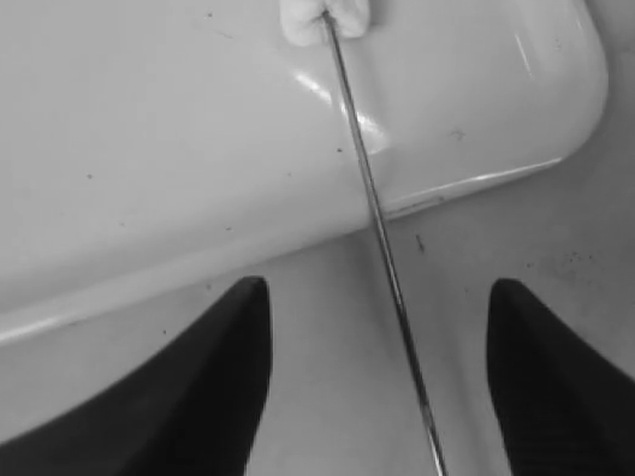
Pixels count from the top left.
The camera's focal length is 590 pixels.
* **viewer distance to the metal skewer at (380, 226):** 157 mm
